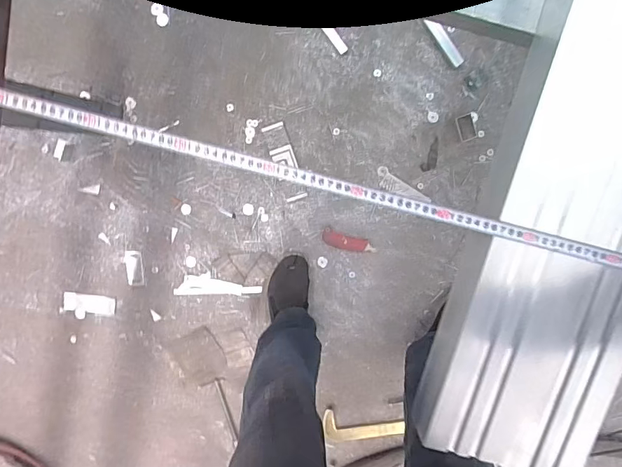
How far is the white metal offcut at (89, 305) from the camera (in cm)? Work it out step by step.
Edge pixels: (62, 300), (115, 307)
Actual size ~ 14.6 cm
Size in the image = sqrt((115 - 62)**2 + (307 - 300)**2) = 53 px
Focal length ~ 420 px
Distance from the camera = focal length * actual size / size in the image = 420 * 14.6 / 53 = 115.7 cm
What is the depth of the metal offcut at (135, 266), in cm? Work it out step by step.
Edge pixels: (131, 250), (136, 286)
Actual size ~ 9.8 cm
Size in the image = sqrt((136 - 131)**2 + (286 - 250)**2) = 36 px
Distance from the camera = focal length * actual size / size in the image = 420 * 9.8 / 36 = 114.3 cm
